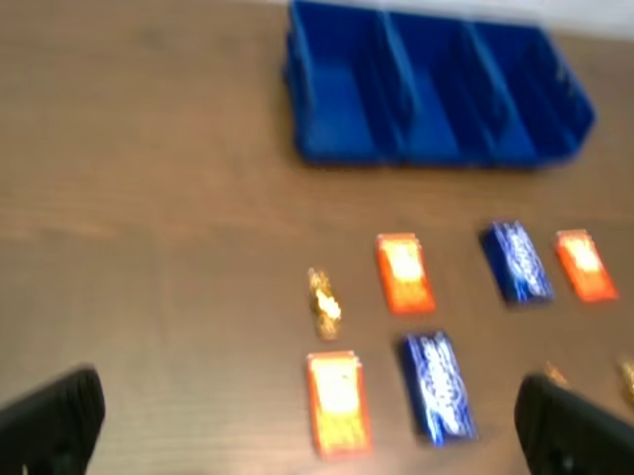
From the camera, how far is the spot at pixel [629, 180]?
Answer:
0.521 m or so.
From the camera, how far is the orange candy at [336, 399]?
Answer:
0.313 m or so.
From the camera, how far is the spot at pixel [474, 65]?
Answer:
0.449 m or so.
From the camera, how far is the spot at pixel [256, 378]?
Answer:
0.312 m or so.
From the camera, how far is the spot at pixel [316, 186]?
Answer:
0.412 m or so.
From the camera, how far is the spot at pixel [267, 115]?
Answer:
0.446 m or so.
